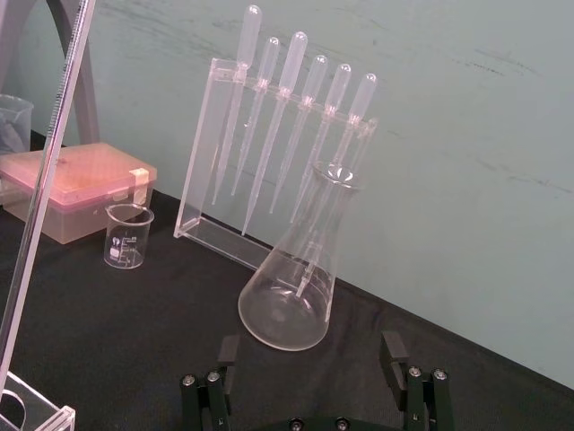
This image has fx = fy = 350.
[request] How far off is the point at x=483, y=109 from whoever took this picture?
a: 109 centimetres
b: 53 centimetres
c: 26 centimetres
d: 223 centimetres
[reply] b
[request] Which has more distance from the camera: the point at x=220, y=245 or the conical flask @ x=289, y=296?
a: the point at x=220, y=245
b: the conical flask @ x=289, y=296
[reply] a
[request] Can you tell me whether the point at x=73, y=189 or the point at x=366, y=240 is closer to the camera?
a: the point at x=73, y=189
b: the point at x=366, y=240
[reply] a
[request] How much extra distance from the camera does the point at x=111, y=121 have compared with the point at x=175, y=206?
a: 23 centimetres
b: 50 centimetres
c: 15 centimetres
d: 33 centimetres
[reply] d
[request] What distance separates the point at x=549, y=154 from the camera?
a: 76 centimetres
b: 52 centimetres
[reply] b
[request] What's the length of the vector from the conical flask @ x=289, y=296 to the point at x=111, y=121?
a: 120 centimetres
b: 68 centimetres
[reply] b
